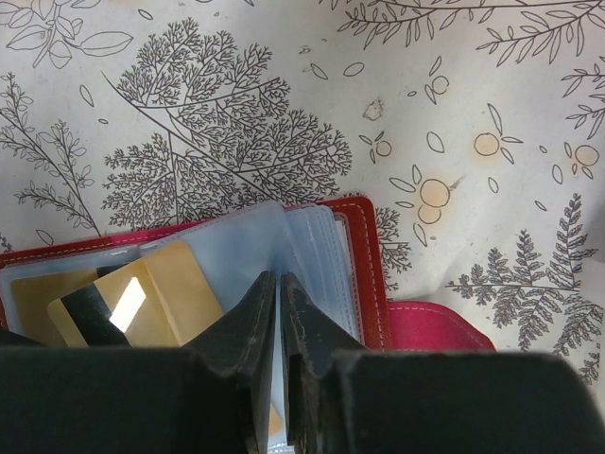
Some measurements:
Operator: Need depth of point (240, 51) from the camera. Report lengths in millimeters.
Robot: 146 mm from the camera.
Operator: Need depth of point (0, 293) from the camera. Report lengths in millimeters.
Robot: 155 mm from the camera.
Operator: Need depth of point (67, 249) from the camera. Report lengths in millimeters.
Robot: 160 mm from the camera.
